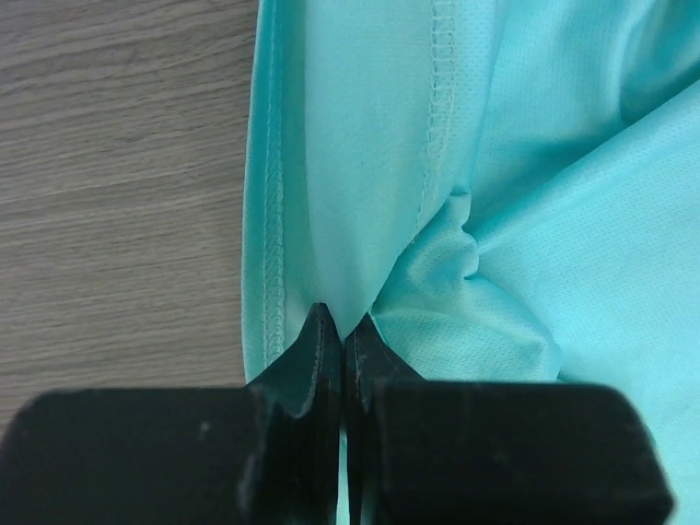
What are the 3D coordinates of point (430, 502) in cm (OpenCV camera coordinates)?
(0.5, 1.6, 2.9)

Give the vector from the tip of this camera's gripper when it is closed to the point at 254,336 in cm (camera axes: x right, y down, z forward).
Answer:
(-3.4, 0.9, 1.5)

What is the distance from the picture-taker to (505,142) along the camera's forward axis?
0.145m

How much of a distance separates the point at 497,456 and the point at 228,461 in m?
0.019

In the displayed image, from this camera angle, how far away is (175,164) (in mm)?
155

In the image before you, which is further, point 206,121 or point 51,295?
point 51,295

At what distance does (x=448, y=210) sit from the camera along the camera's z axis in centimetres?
14.5

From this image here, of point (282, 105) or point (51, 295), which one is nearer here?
point (282, 105)

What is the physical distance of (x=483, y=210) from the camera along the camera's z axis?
151 mm

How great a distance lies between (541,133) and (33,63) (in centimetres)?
17.7

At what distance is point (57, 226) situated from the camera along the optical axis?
0.538 ft

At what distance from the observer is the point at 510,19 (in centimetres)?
13.3

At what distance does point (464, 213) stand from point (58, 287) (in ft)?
0.526

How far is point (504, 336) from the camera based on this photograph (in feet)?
0.486

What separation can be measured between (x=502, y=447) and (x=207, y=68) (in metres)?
0.153

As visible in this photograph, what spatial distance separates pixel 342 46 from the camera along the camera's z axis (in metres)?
0.129

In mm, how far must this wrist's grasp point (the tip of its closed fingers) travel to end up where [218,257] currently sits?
54

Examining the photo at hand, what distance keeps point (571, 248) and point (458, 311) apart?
0.155 feet

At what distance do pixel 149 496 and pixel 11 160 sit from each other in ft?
0.588

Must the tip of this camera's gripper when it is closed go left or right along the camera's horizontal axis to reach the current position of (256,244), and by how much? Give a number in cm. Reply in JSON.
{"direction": "left", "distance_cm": 3.1}

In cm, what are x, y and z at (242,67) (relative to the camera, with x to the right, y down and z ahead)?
(-3.7, -6.7, 14.5)

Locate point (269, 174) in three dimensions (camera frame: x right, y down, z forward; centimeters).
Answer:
(-2.8, -3.1, 14.9)

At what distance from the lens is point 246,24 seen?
14.2 cm

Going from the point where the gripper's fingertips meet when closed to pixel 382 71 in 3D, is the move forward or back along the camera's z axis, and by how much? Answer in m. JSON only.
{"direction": "back", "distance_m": 0.018}
